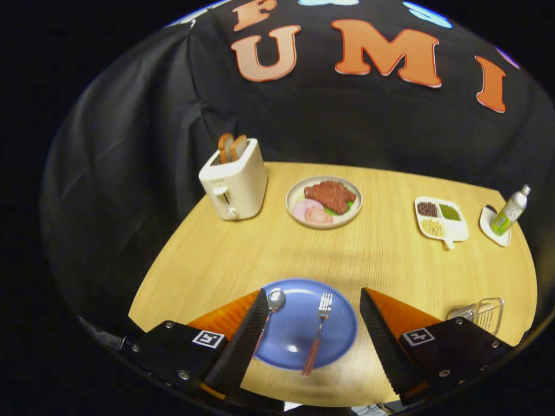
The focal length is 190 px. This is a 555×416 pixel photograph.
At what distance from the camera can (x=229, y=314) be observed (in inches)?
3.93

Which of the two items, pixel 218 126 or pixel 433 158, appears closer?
pixel 433 158

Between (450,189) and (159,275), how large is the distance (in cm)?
94.8

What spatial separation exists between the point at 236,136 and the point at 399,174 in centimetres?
74.8

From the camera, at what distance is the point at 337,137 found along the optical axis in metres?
0.641

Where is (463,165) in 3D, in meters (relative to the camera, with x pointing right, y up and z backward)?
(0.677, 0.201, -0.428)

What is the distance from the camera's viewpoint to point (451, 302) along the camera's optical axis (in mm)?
199

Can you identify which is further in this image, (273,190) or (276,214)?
(273,190)

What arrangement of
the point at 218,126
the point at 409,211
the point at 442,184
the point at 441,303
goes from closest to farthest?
1. the point at 441,303
2. the point at 409,211
3. the point at 442,184
4. the point at 218,126

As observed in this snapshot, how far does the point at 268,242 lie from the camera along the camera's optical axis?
1.437 ft

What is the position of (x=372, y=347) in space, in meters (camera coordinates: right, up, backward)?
(0.142, -0.269, -0.199)

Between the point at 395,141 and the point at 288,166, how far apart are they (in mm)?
412

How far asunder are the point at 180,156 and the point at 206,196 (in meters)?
0.387

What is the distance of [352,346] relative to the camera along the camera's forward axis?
0.214 meters

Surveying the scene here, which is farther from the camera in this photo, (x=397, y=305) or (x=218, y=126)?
(x=218, y=126)

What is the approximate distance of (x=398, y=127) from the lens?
0.491 m

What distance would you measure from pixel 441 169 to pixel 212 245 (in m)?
0.830

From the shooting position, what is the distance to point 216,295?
35.2 centimetres

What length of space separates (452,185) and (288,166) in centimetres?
62.5

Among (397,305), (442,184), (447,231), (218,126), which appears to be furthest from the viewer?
(218,126)

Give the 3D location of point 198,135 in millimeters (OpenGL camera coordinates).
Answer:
(-412, 411, -829)

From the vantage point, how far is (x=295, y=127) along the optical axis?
68.9 cm

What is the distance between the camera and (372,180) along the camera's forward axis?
547mm
